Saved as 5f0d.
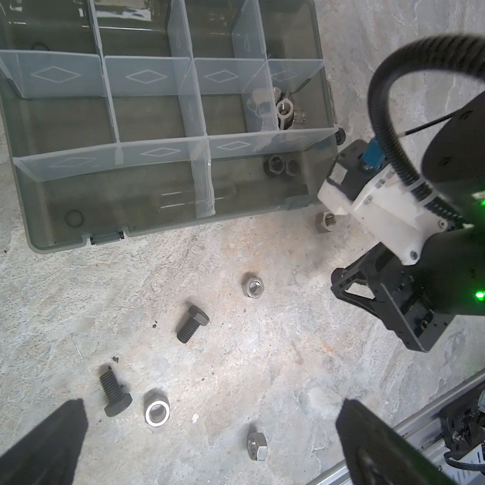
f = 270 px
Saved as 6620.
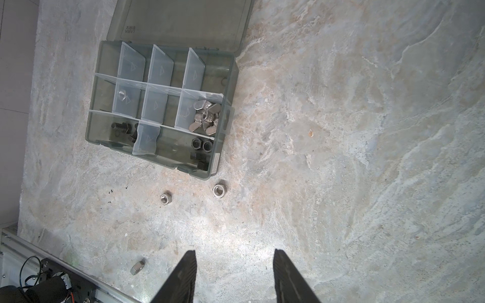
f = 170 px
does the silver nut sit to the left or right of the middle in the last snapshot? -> left
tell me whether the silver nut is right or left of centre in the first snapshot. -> left
